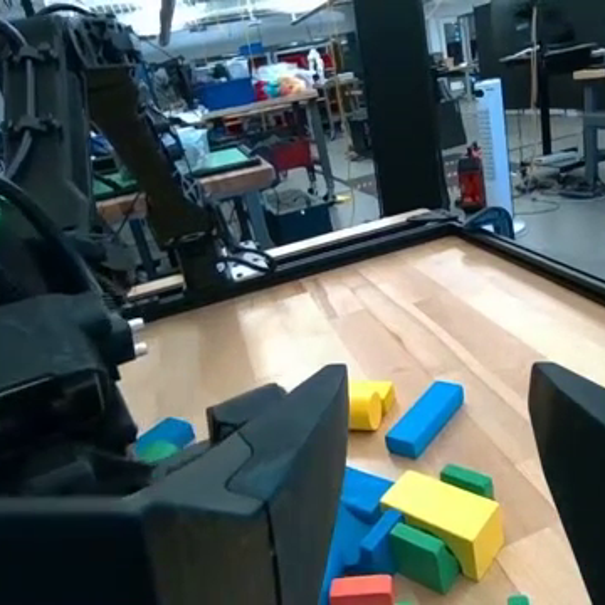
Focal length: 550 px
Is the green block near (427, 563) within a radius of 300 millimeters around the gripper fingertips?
Yes.
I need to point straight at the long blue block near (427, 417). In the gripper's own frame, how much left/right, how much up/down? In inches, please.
Right 0.8 inches and down 6.3 inches.
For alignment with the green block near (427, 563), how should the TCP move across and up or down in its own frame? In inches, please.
Right 0.5 inches and down 6.5 inches.
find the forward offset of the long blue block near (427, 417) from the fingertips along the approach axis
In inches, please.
9.6 inches.
